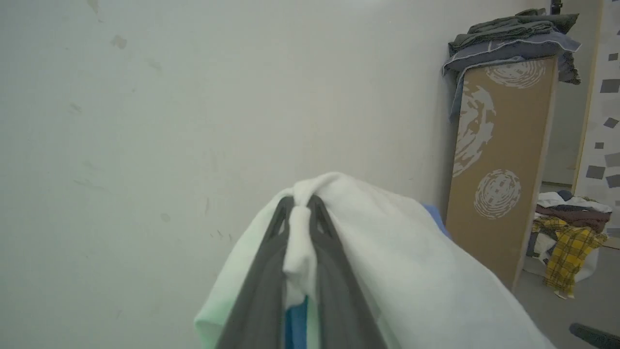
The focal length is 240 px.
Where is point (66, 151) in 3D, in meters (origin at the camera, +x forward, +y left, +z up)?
(0.289, 0.301, 0.023)

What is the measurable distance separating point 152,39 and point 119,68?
60mm

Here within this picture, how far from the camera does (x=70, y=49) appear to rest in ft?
0.900

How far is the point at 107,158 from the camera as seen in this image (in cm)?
31.5

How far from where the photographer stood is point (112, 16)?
0.961 feet

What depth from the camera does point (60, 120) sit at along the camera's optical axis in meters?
0.281

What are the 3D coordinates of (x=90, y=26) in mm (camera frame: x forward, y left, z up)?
(281, 267, 177)

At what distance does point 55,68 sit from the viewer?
0.270m

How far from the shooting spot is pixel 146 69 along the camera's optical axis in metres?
0.325

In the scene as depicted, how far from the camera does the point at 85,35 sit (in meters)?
0.279

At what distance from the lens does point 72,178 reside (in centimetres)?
29.6

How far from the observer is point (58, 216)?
294 millimetres

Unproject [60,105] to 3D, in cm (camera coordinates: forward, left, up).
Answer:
(27.8, 30.0, 7.8)
